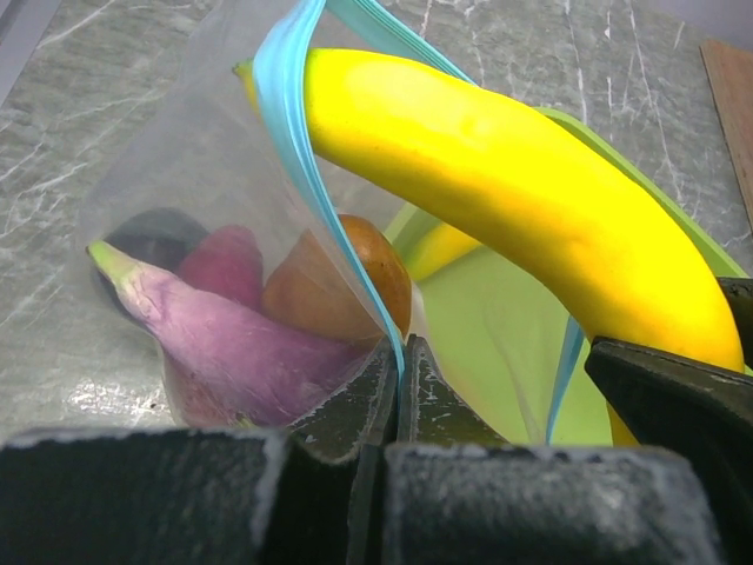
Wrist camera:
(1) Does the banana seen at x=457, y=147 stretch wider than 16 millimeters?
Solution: Yep
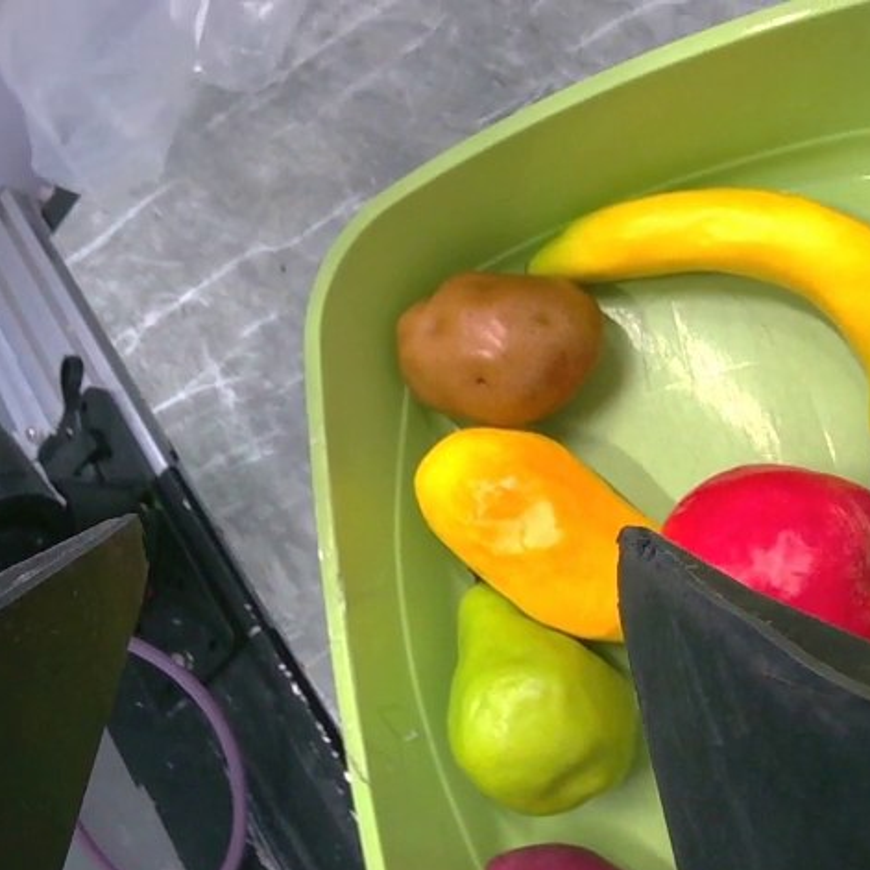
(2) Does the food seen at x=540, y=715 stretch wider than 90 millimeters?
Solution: Nope
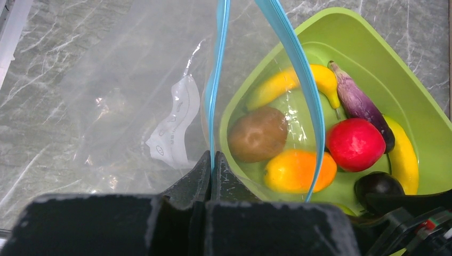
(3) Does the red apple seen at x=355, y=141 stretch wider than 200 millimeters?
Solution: Nope
